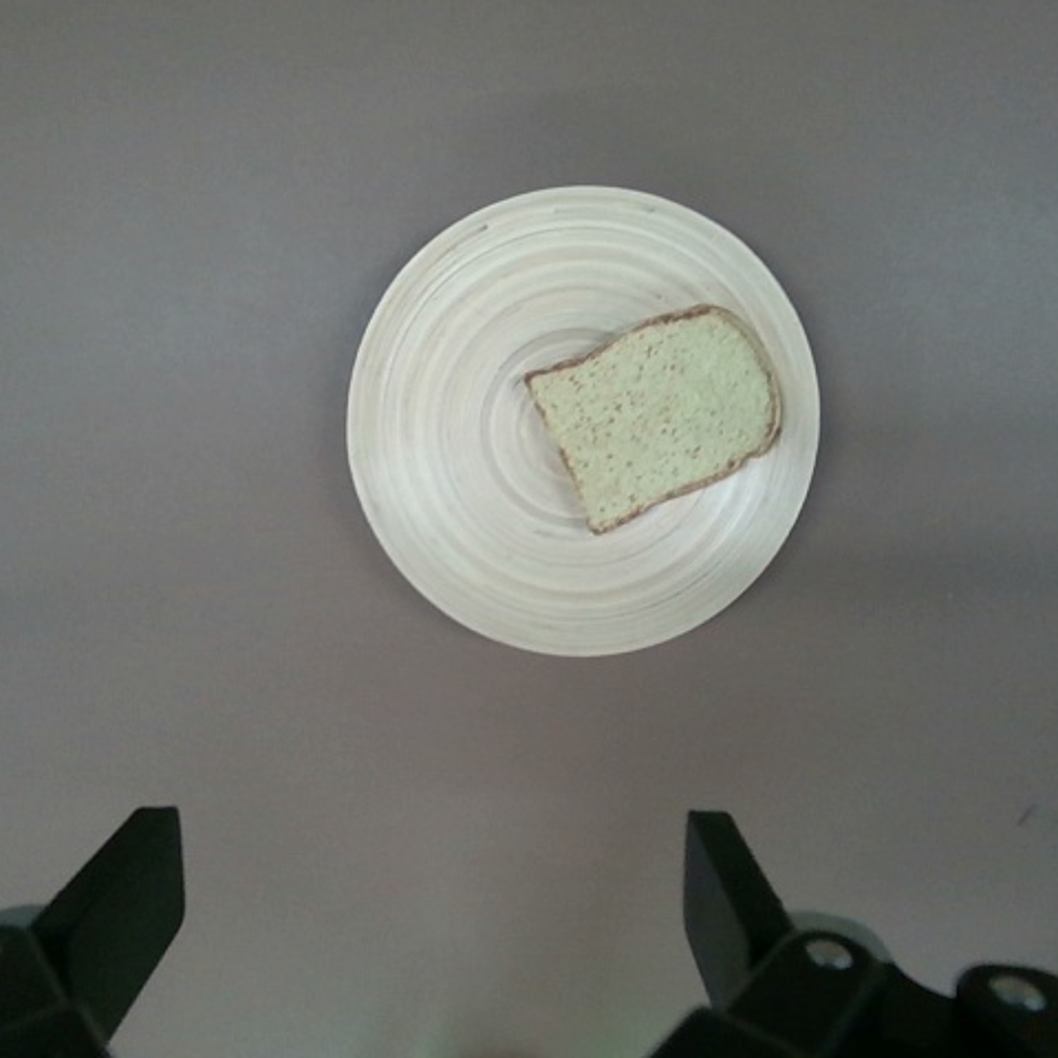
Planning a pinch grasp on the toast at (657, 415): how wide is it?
14.1 cm
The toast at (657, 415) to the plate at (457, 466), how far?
13.7 cm
